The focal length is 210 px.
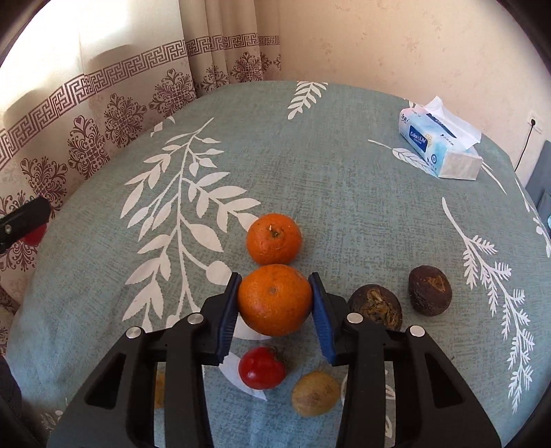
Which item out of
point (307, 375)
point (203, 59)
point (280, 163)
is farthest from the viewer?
point (203, 59)

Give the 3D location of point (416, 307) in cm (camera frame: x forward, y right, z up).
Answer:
(11.3, 9.8, -5.5)

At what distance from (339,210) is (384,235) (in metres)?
0.047

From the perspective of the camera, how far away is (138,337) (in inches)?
2.38

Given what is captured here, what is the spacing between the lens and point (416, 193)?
0.190 meters

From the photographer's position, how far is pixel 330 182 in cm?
20.8

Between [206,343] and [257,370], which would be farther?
[257,370]

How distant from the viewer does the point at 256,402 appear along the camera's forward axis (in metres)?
0.096

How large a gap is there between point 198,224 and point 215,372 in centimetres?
12.7

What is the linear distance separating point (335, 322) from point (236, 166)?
202 millimetres

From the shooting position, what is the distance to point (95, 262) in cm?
16.1

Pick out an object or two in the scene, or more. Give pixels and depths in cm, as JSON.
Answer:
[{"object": "tissue pack", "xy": [439, 145], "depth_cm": 18.7}, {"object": "small red tomato", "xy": [262, 367], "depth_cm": 9.5}, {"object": "yellowish fruit", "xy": [315, 398], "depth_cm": 8.0}, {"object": "grey-green cloth", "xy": [327, 179], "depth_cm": 21.2}]

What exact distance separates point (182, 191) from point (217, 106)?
24.9 cm

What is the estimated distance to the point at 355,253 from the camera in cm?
15.8

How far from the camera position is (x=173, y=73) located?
36.3 cm

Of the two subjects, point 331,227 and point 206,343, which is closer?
point 206,343

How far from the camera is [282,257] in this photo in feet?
0.460

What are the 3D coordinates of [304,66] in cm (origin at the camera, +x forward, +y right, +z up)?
(80.9, 15.2, 77.6)
